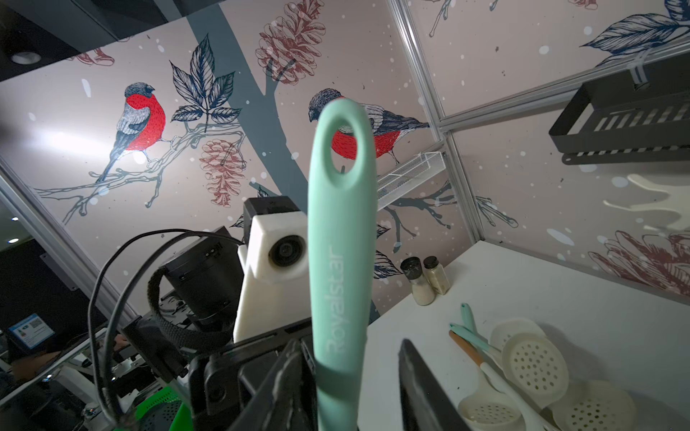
Prompt: Any idea how far the surface at (x=612, y=58) is from the surface at (x=613, y=223)? Don't use digits.
Response: Thirty-two centimetres.

Prompt: How far does the surface at (x=490, y=407) lie from the point of view of this shot? Don't use digits.
Response: Forty-four centimetres.

Prompt: i need the depth for the surface at (x=596, y=233)
Don't use digits.
Response: Fifty-seven centimetres.

Prompt: how far is the surface at (x=490, y=407) from the surface at (x=239, y=383) in real life
Don't use digits.
Response: Fifty-two centimetres.

Prompt: Now determine: the surface at (x=239, y=383) or the surface at (x=612, y=58), which is farther from the camera?
Response: The surface at (x=612, y=58).

Prompt: What's the camera's distance to the surface at (x=120, y=79)? Don't use digits.
Response: Fifty-six centimetres.

Prompt: Range to the surface at (x=613, y=223)? Don't use digits.
Response: Fifty-three centimetres.

Prompt: Based on this photo, what's the distance between the surface at (x=120, y=79) and the surface at (x=194, y=218)? Don't use digits.
Response: Thirty-four centimetres.

